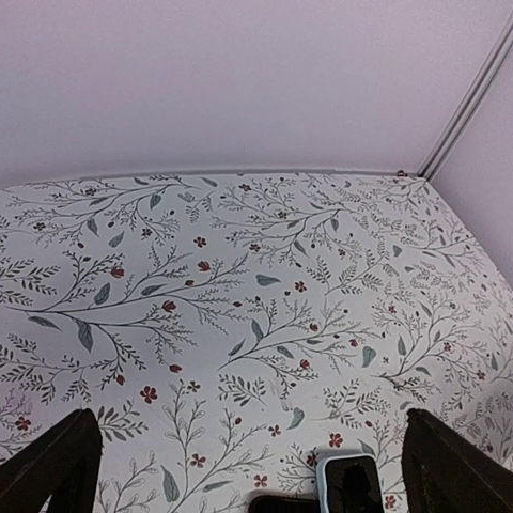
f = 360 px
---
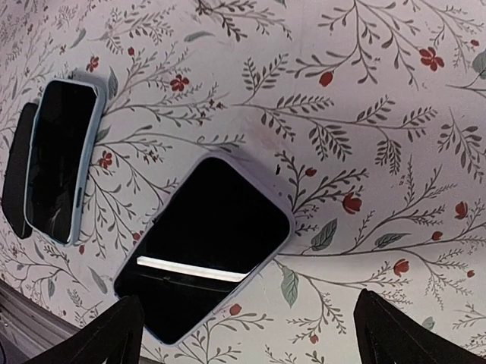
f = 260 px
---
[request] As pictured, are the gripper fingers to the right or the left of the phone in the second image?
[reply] right
